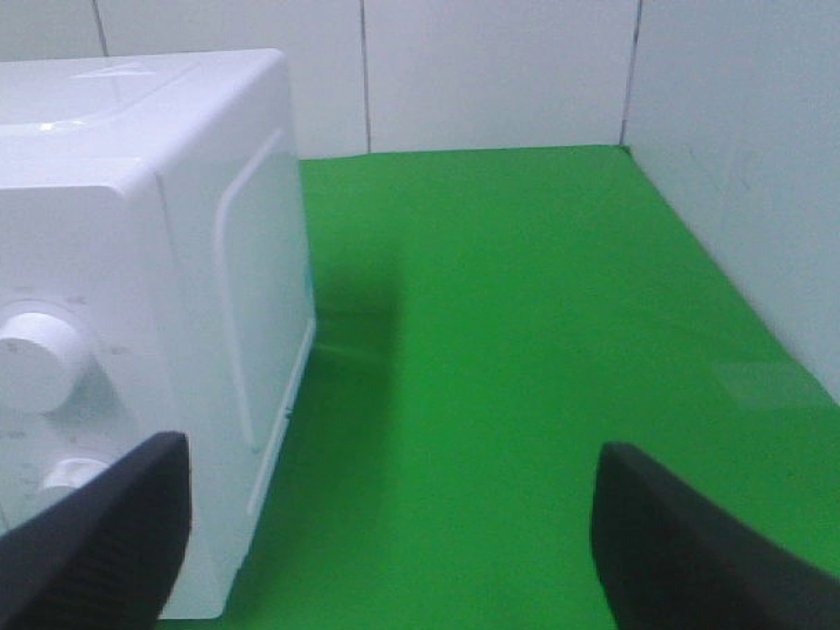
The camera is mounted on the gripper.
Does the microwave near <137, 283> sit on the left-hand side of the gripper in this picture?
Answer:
Yep.
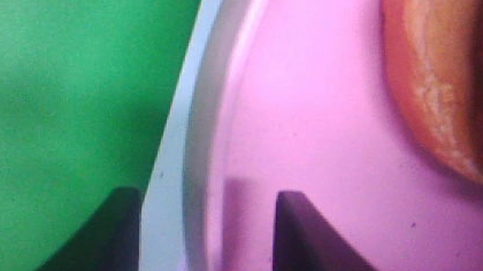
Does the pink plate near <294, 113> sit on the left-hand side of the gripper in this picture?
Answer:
Nope.
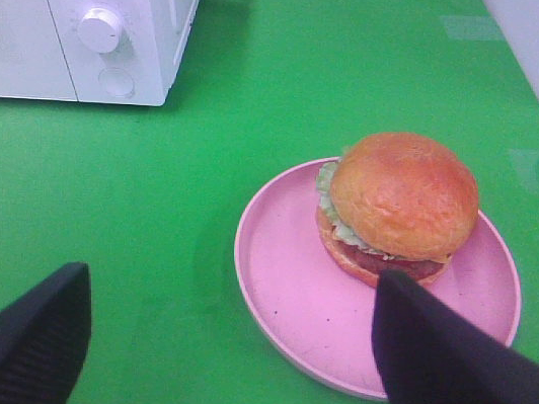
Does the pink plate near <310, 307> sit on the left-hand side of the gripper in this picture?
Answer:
Nope.
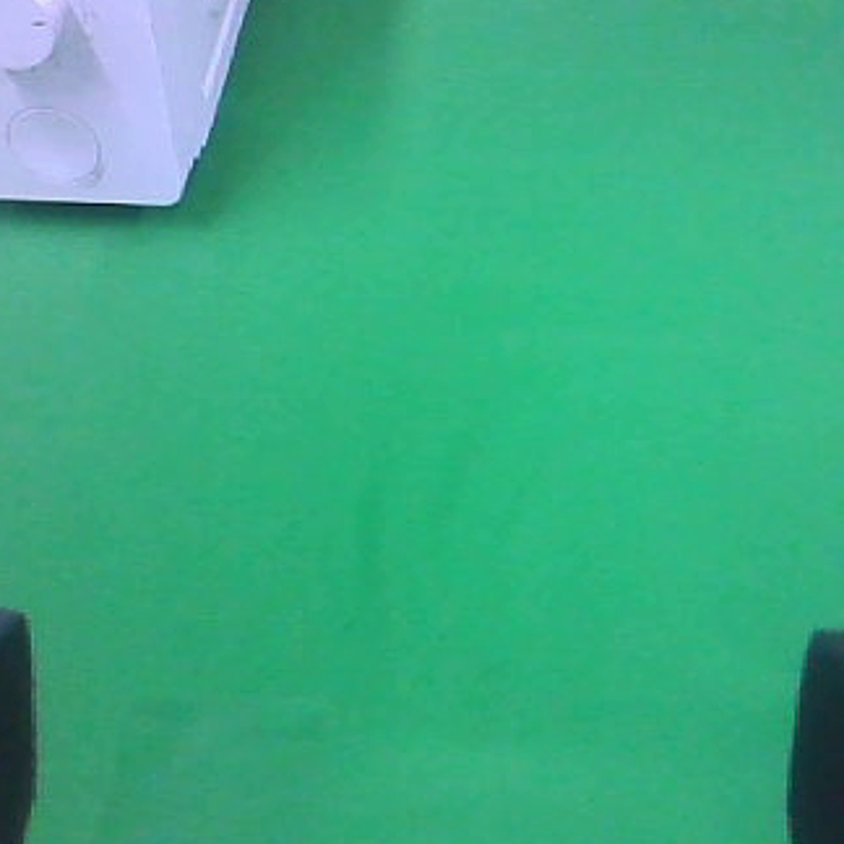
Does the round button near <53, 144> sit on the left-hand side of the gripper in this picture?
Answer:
Yep.
